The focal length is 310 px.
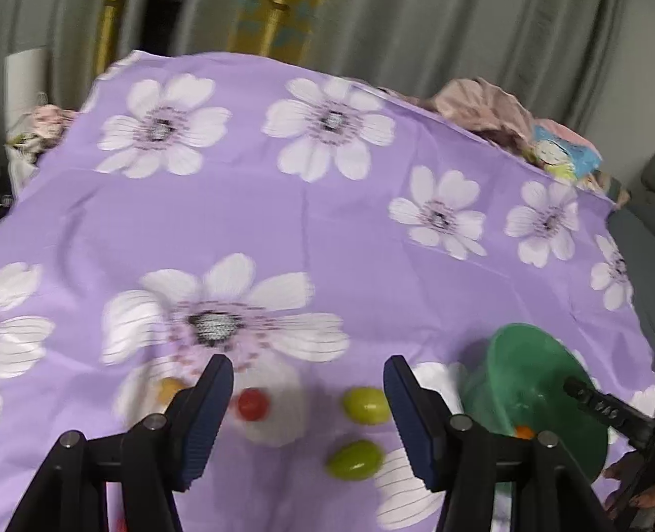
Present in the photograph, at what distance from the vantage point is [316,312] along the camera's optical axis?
0.33 metres

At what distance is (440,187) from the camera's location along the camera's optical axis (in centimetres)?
63.1

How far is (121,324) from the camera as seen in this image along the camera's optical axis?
8.84 inches

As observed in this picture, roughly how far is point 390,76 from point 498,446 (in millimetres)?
1100

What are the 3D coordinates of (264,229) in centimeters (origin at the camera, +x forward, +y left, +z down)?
(42.4, 8.7, -5.1)

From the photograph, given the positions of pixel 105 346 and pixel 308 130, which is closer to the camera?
pixel 105 346

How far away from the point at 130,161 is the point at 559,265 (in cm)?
97.5

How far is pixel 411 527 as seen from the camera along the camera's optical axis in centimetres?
17.4

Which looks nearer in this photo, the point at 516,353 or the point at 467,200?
the point at 516,353

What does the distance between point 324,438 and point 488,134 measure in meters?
0.68

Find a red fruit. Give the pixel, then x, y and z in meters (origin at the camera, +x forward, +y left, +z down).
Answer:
(253, 404), at (0.218, 0.056, 0.106)

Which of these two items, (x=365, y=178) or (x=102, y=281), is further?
(x=365, y=178)

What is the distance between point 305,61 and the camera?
87.4 cm

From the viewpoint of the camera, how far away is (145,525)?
0.04 meters

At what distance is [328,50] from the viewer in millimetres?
839

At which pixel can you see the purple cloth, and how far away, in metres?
(261, 215), 0.446 metres

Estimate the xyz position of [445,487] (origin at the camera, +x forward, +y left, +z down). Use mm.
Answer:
(59, -30, 54)

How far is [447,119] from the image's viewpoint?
56.9cm

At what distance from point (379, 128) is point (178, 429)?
0.61 metres
